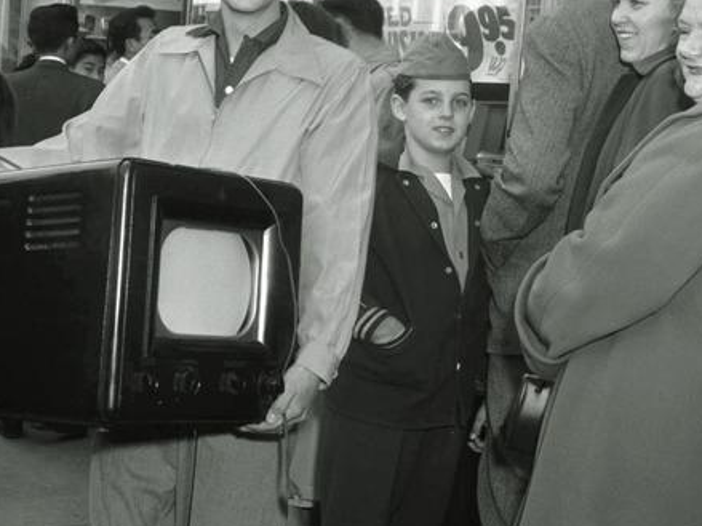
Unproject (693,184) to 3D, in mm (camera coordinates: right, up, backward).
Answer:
(653, 150, -2923)

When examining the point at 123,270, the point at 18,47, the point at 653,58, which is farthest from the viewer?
the point at 18,47

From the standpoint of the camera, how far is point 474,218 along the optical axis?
16.1 ft

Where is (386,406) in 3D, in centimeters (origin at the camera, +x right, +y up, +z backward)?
(11, -43, -461)

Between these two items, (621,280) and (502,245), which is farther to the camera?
(502,245)

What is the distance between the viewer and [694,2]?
3.18m

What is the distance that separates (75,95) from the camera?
7930 mm

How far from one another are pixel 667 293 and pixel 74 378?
1.12 metres

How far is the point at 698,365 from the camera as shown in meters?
2.98

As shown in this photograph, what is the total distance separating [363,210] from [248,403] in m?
0.64

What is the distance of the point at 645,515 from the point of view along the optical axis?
3.00m

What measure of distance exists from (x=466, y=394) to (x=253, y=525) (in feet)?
4.81

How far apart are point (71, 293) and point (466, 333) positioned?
214 cm

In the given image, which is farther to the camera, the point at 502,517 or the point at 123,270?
the point at 502,517

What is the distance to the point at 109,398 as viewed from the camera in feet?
9.08

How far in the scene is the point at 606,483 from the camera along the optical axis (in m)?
3.01

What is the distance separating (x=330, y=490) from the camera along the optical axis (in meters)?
4.66

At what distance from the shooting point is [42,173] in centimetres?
290

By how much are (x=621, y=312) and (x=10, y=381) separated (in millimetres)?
1170

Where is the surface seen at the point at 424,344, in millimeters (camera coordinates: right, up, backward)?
(221, -244, -4620)

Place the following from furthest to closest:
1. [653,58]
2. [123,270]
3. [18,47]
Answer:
[18,47]
[653,58]
[123,270]

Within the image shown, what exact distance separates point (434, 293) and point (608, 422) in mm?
1684

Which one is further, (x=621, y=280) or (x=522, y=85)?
(x=522, y=85)
